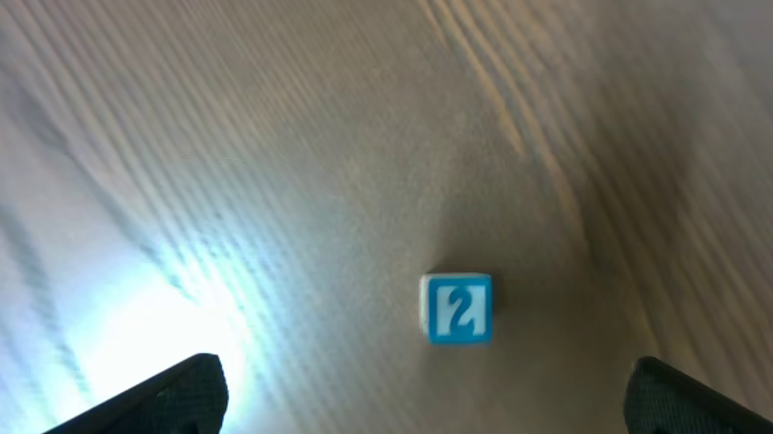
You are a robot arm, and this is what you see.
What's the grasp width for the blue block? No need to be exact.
Approx. 0.03 m
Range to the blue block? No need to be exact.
Approx. 0.20 m
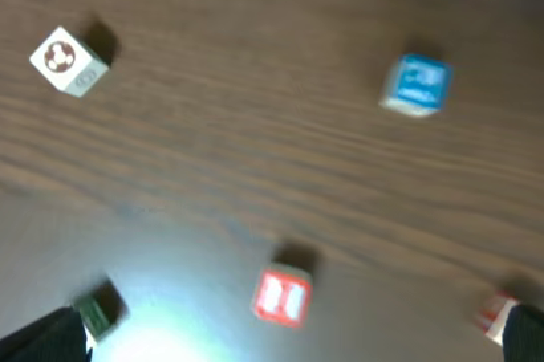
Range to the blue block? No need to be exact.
Approx. 0.28 m
